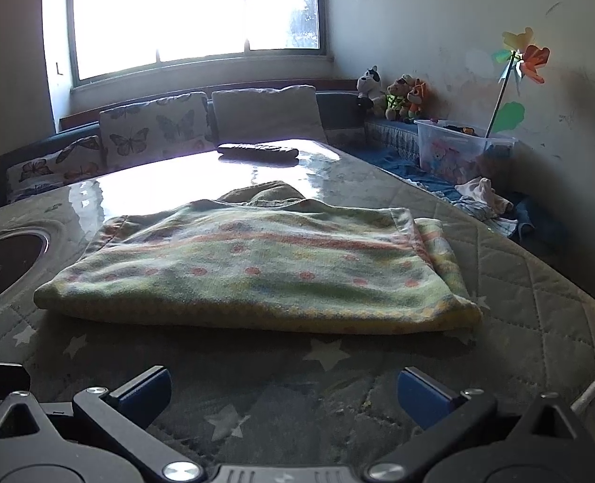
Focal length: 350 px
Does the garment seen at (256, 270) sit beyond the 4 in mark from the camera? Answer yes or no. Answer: Yes
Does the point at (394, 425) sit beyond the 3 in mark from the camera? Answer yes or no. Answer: Yes
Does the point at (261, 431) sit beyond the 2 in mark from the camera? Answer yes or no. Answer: Yes
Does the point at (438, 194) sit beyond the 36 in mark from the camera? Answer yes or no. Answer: Yes
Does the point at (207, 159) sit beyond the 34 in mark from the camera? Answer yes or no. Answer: No
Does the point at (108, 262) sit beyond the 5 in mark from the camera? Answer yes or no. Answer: Yes
